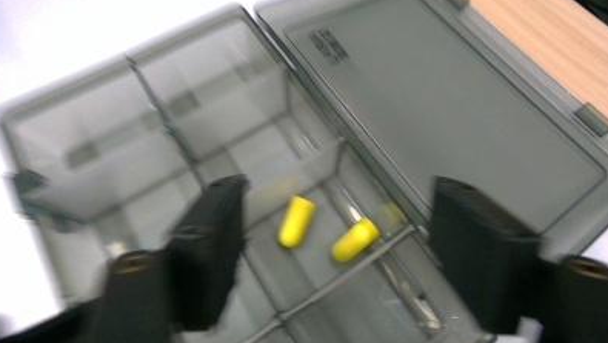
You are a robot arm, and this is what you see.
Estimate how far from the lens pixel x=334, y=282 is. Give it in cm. Pixel x=334, y=282 lies at roughly 16.2 cm from the camera.
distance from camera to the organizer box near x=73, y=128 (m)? The distance between the lens and the organizer box near x=73, y=128 is 0.179 m.
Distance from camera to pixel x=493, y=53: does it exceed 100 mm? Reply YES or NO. YES
